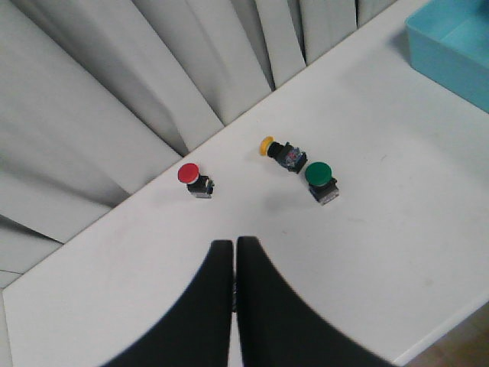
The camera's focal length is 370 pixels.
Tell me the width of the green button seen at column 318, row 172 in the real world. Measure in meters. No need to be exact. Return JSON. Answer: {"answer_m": 0.04}
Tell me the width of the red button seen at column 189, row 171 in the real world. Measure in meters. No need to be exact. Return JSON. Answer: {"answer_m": 0.04}
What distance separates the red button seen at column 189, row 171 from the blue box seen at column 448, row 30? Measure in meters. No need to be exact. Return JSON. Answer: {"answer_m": 0.51}
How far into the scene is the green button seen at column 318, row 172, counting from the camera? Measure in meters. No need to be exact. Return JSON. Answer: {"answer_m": 0.54}
